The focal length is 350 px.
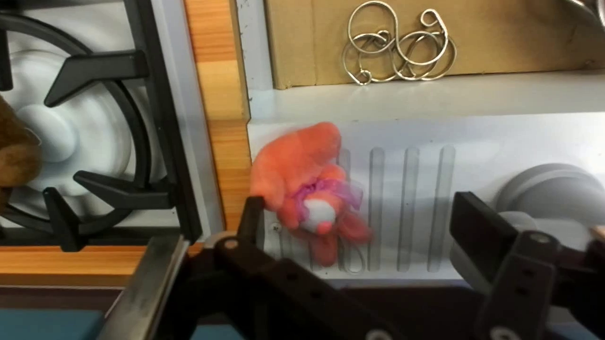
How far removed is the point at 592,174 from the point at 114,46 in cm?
23.6

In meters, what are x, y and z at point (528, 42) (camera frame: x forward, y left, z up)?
(0.232, -0.152, 0.085)

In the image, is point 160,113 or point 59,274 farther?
point 59,274

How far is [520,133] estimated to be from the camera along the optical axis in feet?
0.547

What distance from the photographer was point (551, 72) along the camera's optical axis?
237 mm

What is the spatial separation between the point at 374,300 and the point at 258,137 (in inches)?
4.74

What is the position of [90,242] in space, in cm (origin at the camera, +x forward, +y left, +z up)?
(19.4, 11.8, -4.1)

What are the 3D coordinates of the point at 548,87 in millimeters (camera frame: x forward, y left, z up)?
(199, -142, 47)

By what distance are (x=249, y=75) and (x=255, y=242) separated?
0.123 meters

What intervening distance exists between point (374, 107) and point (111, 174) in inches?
5.65

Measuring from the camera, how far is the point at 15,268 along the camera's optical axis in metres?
0.234

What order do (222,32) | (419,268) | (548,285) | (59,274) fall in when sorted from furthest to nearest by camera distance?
(59,274)
(419,268)
(222,32)
(548,285)

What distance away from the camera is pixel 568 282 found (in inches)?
4.45

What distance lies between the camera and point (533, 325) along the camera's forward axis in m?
0.072

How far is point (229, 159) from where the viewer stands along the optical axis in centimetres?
19.3

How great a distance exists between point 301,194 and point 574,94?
0.509ft

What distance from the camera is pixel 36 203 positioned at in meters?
0.187

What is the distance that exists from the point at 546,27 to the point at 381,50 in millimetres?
107

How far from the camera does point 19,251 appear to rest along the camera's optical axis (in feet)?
0.752

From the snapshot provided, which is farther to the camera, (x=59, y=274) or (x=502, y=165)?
(x=59, y=274)

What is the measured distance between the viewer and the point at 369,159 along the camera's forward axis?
0.592ft

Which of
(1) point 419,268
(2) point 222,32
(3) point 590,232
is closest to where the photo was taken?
(3) point 590,232

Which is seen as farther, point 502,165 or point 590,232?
point 502,165
